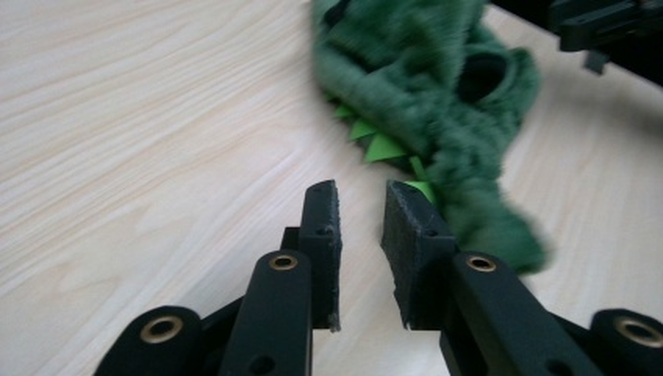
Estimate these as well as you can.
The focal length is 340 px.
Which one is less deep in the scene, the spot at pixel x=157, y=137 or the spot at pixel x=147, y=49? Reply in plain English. That would be the spot at pixel x=157, y=137.
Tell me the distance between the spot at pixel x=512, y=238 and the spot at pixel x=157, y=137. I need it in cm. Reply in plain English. 19.2 centimeters or so.
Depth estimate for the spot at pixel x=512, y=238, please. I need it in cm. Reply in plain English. The depth is 13.8 centimeters.
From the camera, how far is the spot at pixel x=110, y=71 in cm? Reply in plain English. Approximately 22.1 centimeters.
